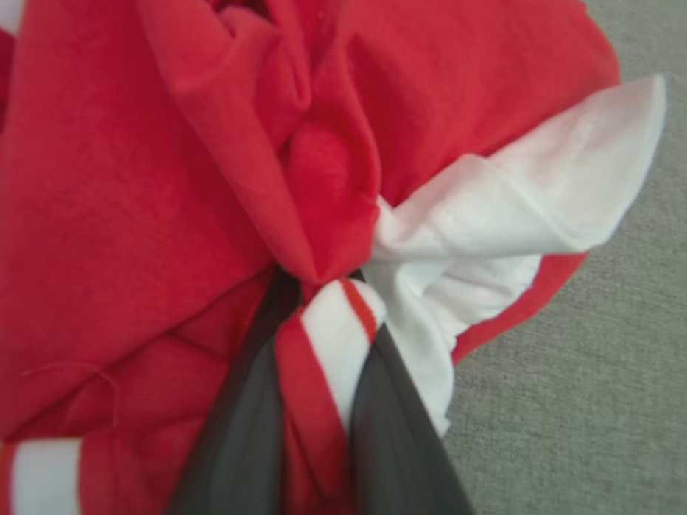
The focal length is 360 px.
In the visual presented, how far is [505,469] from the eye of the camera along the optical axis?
111 millimetres

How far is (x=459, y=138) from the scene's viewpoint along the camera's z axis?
0.092 m

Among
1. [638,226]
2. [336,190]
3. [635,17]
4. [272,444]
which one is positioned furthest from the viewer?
[635,17]

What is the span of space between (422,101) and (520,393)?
0.301ft

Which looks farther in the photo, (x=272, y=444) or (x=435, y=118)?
(x=435, y=118)

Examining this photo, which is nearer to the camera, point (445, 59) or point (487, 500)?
point (445, 59)

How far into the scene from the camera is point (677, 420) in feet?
0.409

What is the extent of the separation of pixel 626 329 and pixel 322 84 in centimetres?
12.7

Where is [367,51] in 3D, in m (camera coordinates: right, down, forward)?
(0.005, -0.048, 0.081)

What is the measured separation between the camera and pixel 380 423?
64 millimetres

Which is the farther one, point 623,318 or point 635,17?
point 635,17

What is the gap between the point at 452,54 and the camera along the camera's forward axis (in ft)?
0.292

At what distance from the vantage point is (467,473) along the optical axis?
107 millimetres

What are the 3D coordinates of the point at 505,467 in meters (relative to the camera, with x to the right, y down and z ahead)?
(0.048, 0.062, 0.111)

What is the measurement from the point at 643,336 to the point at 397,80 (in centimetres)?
12.1

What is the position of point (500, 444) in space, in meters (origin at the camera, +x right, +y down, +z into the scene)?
(0.046, 0.056, 0.112)

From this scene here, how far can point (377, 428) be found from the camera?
0.063 meters

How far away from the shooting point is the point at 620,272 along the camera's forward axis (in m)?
0.133

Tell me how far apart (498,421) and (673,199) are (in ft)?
0.373

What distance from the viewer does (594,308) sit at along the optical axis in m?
0.127

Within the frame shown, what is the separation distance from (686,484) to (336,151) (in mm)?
154

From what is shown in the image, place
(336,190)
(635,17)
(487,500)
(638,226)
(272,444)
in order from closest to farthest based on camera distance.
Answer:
(272,444) → (336,190) → (487,500) → (638,226) → (635,17)

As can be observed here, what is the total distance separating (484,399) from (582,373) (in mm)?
35
